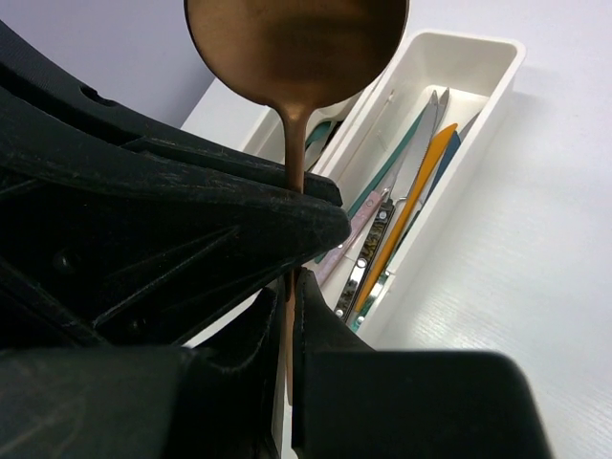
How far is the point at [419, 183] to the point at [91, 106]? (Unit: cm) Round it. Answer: 28
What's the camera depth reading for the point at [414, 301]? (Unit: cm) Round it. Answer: 30
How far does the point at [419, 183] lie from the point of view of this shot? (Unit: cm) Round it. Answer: 33
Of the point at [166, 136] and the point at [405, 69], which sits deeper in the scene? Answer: point at [405, 69]
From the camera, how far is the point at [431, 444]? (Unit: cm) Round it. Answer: 3
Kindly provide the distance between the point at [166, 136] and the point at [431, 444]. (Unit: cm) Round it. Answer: 10
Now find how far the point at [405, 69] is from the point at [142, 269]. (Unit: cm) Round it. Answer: 30
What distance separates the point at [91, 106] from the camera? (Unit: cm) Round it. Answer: 10
